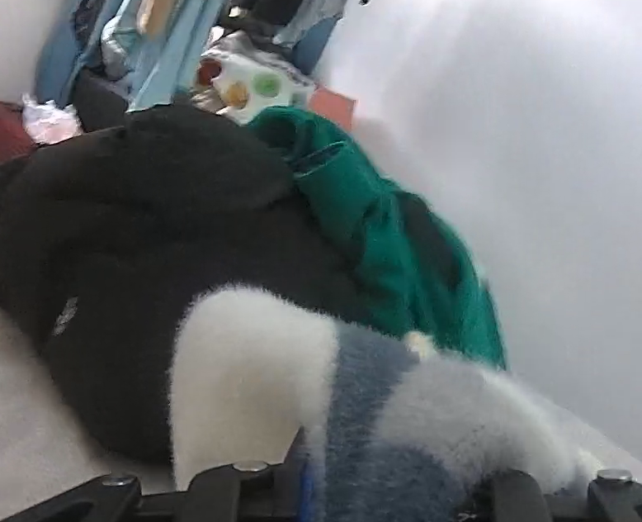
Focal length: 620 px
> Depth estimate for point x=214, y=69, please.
approximately 169.1cm
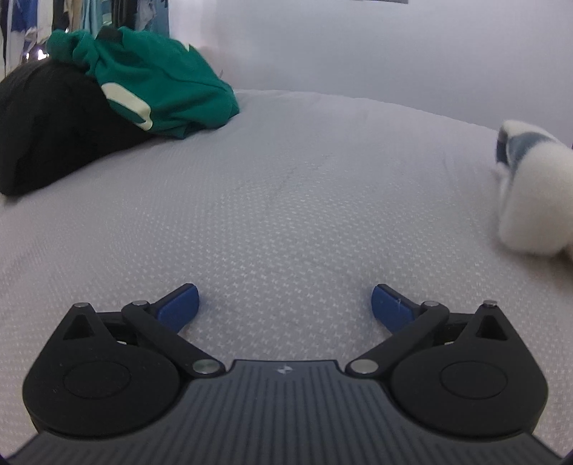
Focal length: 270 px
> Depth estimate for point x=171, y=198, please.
approximately 23.1cm
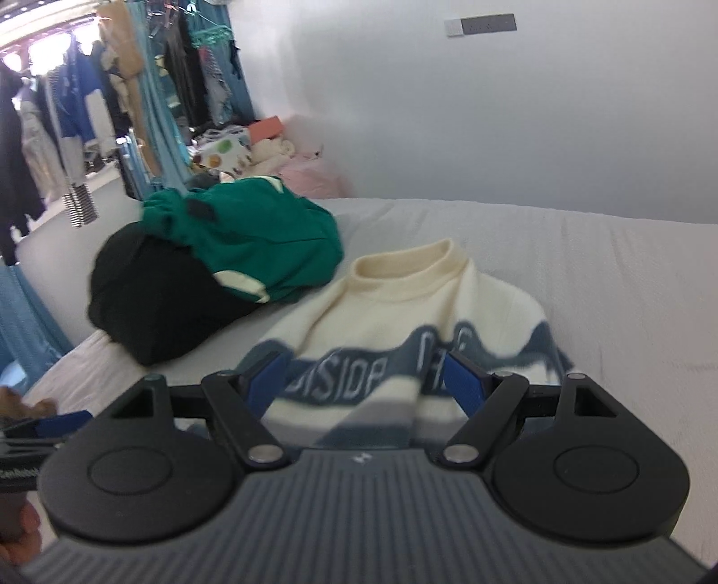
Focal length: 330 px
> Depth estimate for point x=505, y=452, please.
approximately 5.6cm
